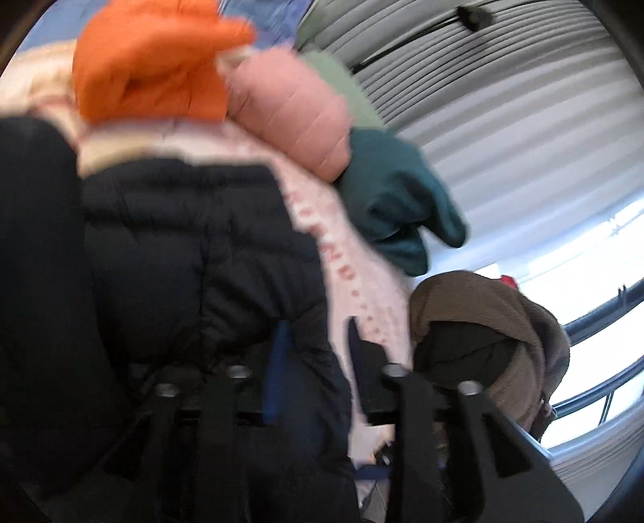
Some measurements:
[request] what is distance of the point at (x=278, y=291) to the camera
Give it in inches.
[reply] 4.9 inches.
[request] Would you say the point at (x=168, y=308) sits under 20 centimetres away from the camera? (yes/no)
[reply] Yes.
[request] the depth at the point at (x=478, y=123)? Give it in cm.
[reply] 78.0 centimetres.
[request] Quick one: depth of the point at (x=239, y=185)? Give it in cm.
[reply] 14.3 centimetres.
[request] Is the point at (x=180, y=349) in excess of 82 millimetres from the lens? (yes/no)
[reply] Yes.
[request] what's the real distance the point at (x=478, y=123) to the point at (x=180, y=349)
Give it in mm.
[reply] 1187 millimetres.
